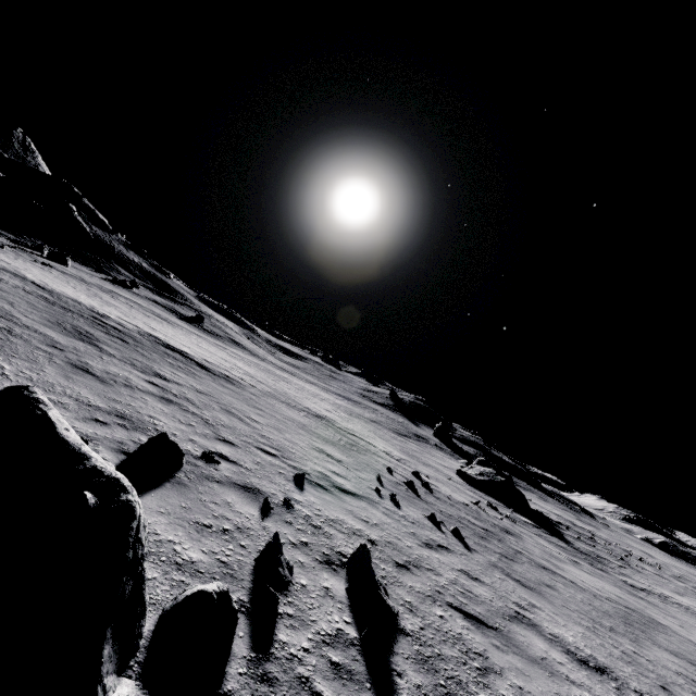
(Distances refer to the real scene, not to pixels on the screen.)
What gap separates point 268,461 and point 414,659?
16.5 ft

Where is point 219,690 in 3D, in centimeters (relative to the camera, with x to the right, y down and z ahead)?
(-95, 252, 257)

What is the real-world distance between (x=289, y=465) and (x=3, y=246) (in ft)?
93.2

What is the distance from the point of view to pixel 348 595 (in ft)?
15.0

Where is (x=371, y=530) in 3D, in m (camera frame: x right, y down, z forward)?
(0.49, 3.78, 7.23)

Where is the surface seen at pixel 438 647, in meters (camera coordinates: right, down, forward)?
(1.16, 3.82, 4.44)

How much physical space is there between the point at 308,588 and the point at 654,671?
8568mm

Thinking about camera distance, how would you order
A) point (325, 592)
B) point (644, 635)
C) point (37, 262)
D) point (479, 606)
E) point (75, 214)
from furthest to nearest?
point (75, 214)
point (37, 262)
point (644, 635)
point (479, 606)
point (325, 592)

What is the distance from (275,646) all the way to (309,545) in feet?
7.02

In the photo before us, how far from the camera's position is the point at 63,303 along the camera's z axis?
47.7 feet

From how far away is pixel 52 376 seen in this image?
6629 mm

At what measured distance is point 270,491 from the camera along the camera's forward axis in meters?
6.58

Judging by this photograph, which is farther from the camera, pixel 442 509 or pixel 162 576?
pixel 442 509

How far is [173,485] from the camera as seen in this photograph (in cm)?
503

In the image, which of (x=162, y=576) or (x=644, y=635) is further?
(x=644, y=635)

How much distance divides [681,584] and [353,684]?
40.4 meters

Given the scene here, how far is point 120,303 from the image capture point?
25.5m

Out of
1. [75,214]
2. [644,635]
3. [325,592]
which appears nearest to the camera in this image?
[325,592]

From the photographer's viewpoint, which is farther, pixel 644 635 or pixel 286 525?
pixel 644 635

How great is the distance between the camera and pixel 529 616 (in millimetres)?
6969

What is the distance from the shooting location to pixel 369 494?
32.2ft

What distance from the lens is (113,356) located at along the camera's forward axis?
10.4 m

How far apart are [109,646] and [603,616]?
41.0 ft
